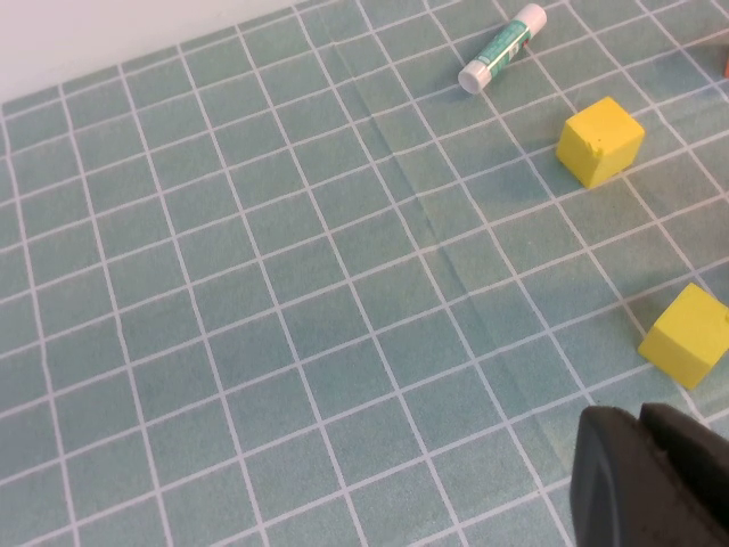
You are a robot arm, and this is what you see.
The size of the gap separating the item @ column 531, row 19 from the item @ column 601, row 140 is 7 cm.
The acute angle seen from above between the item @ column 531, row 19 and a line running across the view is 47°.
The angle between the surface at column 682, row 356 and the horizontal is 89°.
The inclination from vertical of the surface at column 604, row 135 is 87°.
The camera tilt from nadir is 30°.
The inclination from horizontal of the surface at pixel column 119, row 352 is 0°.
